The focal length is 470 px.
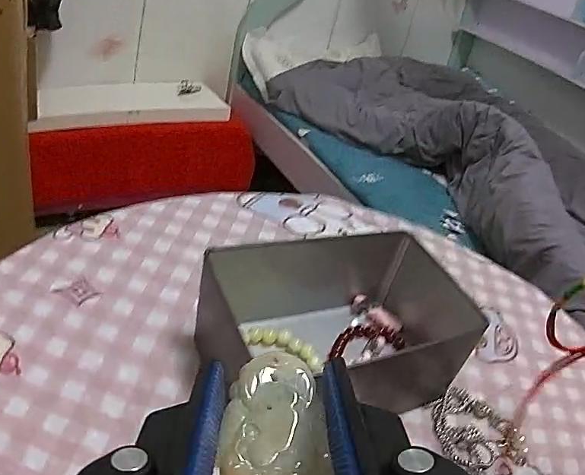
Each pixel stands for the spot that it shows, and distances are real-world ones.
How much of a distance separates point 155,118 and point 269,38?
611mm

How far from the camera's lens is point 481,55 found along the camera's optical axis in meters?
2.10

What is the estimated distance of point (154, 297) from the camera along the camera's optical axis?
30.3 centimetres

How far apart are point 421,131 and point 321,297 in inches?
43.26

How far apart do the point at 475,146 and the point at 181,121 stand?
0.89m

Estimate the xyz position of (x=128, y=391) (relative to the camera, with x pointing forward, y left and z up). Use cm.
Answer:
(23.9, 9.0, -8.5)

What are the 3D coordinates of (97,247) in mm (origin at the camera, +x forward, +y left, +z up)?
(330, 145, -7)

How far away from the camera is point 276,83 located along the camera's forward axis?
151.5cm

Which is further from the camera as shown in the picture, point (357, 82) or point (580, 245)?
point (357, 82)

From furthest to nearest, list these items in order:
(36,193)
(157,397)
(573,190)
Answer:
1. (36,193)
2. (573,190)
3. (157,397)

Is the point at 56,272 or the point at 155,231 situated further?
the point at 155,231

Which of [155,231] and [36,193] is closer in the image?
[155,231]

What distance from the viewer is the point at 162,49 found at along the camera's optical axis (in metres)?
1.58

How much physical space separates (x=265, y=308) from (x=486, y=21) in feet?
7.33

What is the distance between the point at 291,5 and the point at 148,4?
21.71 inches

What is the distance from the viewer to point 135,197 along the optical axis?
1.49m

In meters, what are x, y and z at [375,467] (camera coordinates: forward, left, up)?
(0.078, -0.016, -0.042)

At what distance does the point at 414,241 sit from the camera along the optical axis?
30.4 cm

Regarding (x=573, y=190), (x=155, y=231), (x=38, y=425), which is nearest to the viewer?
(x=38, y=425)

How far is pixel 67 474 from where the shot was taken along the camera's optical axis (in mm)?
188

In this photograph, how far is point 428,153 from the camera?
4.287 ft

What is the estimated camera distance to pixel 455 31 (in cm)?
210.1

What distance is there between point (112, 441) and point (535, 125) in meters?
1.59
